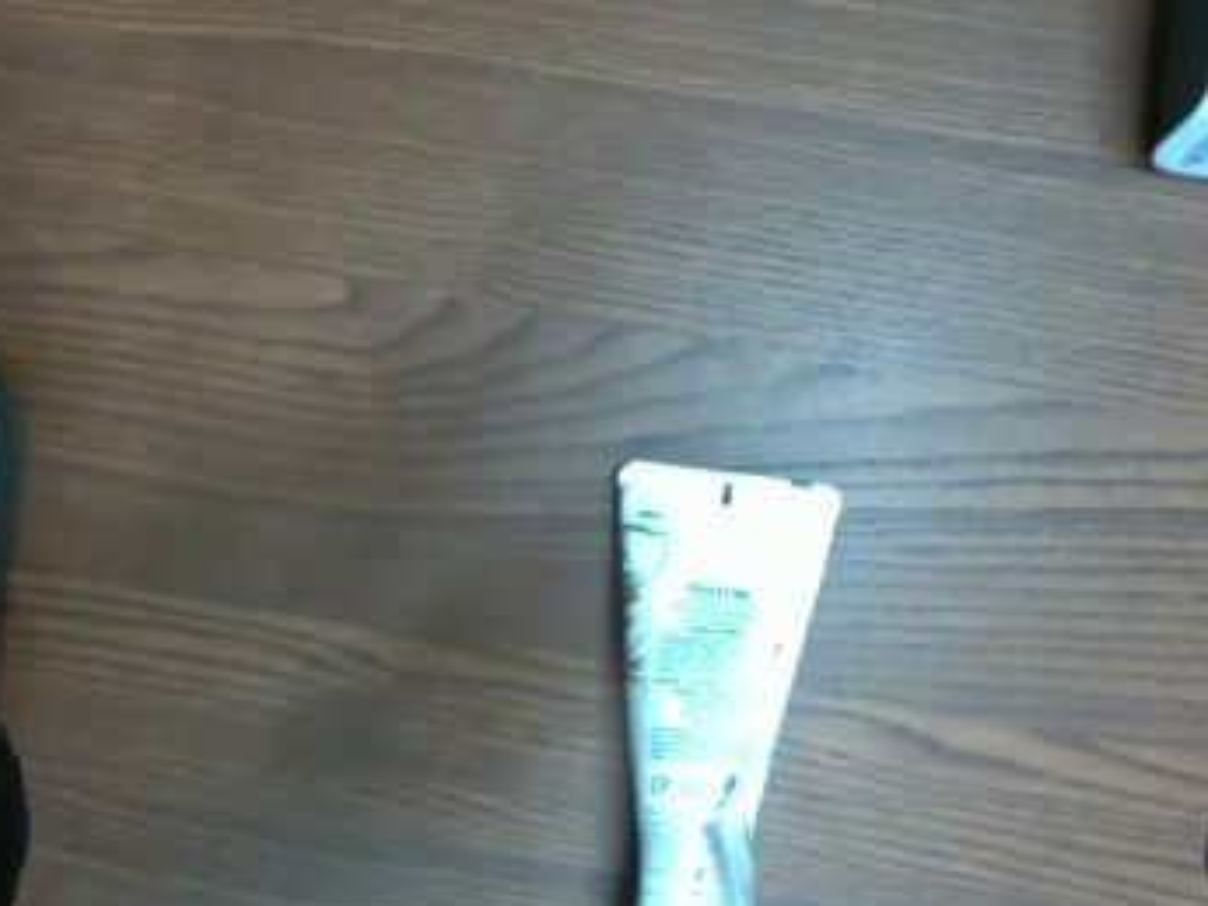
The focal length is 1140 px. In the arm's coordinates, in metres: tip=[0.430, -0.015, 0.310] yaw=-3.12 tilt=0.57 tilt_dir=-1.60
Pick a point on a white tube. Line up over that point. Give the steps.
White tube: at (723, 533)
Where the gripper would land: (565, 573)
Offset right in the image ≈ 0.053 m
Offset up in the image ≈ 0.015 m
Image right, in the arm's axes = (cos(yaw), sin(yaw)) = (cos(-3.12), sin(-3.12)) = (-1.000, -0.022)
Image up, in the arm's axes = (-sin(yaw), cos(yaw)) = (0.022, -1.000)
Move = offset right × image right + offset up × image up = 0.053 × (-1.000, -0.022) + 0.015 × (0.022, -1.000) = (-0.053, -0.016) m
New position = tip + move = (0.430, -0.015) + (-0.053, -0.016) = (0.377, -0.031) m
Length of the move = √((-0.053)² + (-0.016)²) = 0.055 m
Already lined up (within 0.02 m)? 0.055 ≥ 0.02, so no
